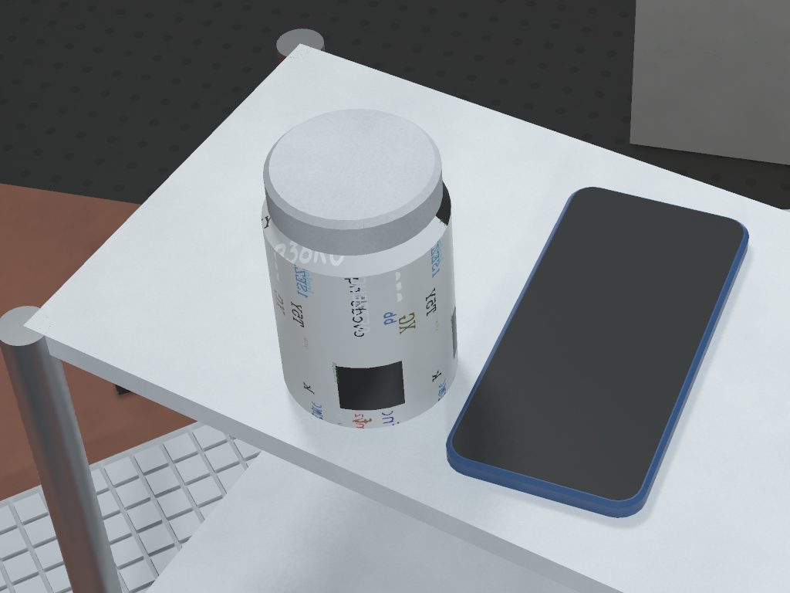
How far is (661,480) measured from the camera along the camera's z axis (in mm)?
628

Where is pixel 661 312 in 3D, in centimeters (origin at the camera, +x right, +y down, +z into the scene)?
(9.3, 0.5, 66.9)

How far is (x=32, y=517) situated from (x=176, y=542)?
8.8 centimetres

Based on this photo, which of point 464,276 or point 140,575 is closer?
point 464,276

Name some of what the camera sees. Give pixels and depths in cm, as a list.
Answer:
- phone (600, 352): 65.8 cm

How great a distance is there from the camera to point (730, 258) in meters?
0.69

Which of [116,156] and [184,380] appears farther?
[116,156]

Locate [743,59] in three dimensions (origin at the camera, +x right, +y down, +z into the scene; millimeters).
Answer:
(437, -297, 2415)

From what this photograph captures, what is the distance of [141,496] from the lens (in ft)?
3.70

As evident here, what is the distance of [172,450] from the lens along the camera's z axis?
45.31 inches

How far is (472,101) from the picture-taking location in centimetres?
264.6

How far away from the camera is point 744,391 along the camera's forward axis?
2.143 ft

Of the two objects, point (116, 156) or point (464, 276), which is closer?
point (464, 276)

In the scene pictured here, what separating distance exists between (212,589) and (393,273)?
0.30 m

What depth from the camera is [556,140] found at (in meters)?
0.75

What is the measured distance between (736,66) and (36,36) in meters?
1.03

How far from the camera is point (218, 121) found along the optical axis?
2.65 metres

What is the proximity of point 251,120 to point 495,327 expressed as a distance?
0.492 feet
